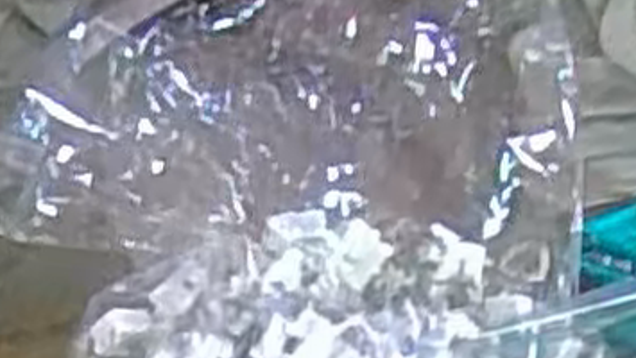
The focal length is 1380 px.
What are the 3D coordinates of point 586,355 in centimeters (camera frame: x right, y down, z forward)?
(11.2, 7.4, 57.7)

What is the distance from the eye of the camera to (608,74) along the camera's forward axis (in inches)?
73.00

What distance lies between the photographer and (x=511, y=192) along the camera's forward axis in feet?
1.985

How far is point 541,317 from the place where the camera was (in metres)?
0.560

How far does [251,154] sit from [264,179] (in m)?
0.012

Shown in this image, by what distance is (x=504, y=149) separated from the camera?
1.952ft

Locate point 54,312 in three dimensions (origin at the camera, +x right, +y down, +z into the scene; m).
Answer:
(-0.281, 0.143, 1.474)

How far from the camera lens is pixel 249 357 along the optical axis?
0.561 metres

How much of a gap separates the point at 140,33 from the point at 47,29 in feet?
2.775

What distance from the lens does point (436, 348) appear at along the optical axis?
559 mm

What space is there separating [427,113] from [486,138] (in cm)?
2.8

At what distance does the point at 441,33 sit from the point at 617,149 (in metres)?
1.271

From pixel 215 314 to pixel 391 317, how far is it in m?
0.072

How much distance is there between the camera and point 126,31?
567mm

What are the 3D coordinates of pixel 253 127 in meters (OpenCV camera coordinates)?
(-0.028, -0.022, 0.594)

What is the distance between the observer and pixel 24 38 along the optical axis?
137.7 centimetres

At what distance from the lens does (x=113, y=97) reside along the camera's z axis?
615mm

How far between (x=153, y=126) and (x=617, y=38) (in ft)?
4.680
